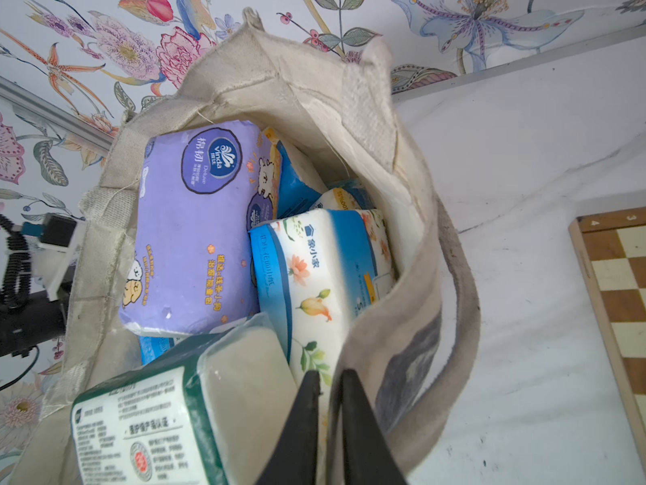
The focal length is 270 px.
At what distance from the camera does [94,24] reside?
1.462 ft

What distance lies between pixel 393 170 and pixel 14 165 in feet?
2.899

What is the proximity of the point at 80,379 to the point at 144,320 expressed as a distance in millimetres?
120

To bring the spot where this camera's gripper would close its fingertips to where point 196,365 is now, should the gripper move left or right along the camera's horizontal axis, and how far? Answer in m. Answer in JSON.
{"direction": "left", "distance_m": 0.054}

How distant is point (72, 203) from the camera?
70.6 centimetres

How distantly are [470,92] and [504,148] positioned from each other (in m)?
0.100

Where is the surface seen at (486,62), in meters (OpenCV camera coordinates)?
(0.245, -0.251, 0.392)

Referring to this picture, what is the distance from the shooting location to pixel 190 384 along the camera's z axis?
0.362ft

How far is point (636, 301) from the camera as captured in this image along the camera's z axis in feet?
0.755

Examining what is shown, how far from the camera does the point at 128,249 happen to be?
0.826 feet

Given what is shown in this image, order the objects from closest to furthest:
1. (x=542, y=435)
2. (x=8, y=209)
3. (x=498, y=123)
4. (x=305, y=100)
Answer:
(x=305, y=100) < (x=542, y=435) < (x=498, y=123) < (x=8, y=209)

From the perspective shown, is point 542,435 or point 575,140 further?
point 575,140

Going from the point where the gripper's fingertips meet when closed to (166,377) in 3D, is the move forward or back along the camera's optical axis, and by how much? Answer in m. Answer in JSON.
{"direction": "forward", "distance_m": 0.022}

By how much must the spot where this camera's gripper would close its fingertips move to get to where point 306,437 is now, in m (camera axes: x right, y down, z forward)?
(-0.006, -0.003, -0.030)

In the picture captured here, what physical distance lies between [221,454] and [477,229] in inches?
13.23

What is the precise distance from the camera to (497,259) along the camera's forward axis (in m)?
0.315

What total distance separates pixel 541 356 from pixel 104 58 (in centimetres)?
80.2

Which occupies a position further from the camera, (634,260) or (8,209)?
(8,209)

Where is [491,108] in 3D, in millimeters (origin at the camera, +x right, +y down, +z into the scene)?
(232, -172, 363)

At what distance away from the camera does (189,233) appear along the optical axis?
0.174m

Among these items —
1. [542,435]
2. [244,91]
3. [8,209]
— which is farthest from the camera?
[8,209]

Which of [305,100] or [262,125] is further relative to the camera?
[262,125]

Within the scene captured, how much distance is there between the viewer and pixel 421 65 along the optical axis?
42.2 cm

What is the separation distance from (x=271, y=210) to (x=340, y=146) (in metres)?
0.068

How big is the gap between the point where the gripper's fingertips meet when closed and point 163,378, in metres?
0.075

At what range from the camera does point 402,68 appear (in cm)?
43.3

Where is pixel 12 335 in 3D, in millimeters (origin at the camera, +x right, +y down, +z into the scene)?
(-329, 92, 298)
